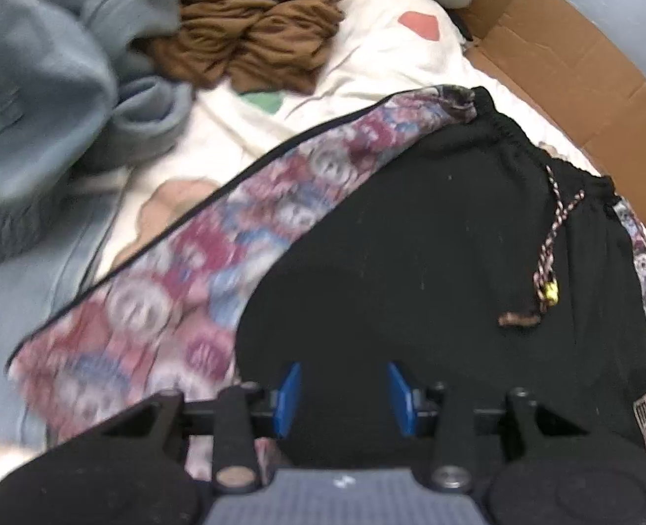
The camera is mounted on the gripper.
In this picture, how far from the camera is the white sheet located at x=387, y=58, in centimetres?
38.9 cm.

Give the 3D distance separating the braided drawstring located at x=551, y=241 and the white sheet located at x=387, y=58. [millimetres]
286 mm.

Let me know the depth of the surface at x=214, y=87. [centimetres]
28.1 cm.

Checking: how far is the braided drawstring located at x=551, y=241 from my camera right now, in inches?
12.9 in.

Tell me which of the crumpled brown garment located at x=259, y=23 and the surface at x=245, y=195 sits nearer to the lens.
The surface at x=245, y=195.

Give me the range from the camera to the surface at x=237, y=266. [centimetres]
21.7 cm.

